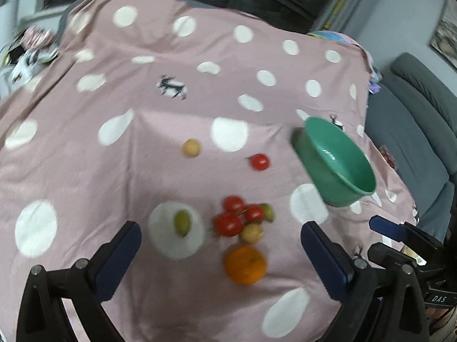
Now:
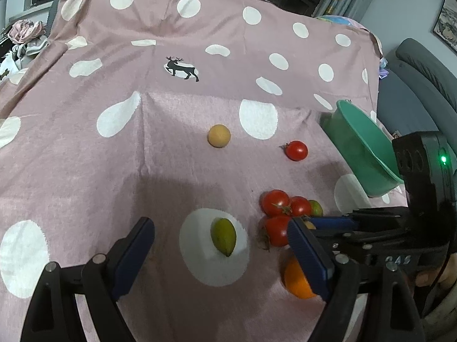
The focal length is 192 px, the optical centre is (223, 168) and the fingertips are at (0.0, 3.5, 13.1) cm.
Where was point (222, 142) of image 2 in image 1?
[194, 153]
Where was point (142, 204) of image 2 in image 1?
[125, 195]
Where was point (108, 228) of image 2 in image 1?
[101, 211]
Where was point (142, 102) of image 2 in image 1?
[134, 118]
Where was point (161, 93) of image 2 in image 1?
[150, 111]
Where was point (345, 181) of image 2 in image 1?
[303, 190]
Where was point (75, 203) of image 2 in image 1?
[79, 191]
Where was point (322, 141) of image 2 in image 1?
[287, 154]
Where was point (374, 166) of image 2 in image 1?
[333, 178]
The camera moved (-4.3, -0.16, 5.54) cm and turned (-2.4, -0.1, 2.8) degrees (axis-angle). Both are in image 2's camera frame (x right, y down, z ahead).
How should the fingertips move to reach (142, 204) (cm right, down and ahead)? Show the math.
Match in image 1: (125, 195)
Lens distortion: too large to triangulate
Depth ≈ 12.6 cm
Right of the camera ≈ -5.8 cm
Down from the camera ≈ 2.5 cm
From the fingertips = (right, down, depth) - fingertips = (-5.8, 2.5, 12.6) - (0.0, 3.5, 13.1) = (-5.8, -1.0, -0.5) cm
If I closed now, would that point be between the fingertips? no
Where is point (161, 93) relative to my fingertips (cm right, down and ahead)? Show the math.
Match in image 1: (150, 111)
Lens distortion: too large to triangulate
Depth ≈ 21.1 cm
Right of the camera ≈ -7.5 cm
Down from the camera ≈ -9.1 cm
From the fingertips = (right, down, depth) - fingertips = (-7.5, -9.1, 21.1) - (0.0, 3.5, 13.1) = (-7.5, -12.6, 8.0) cm
If I closed now, would that point be between the fingertips? no
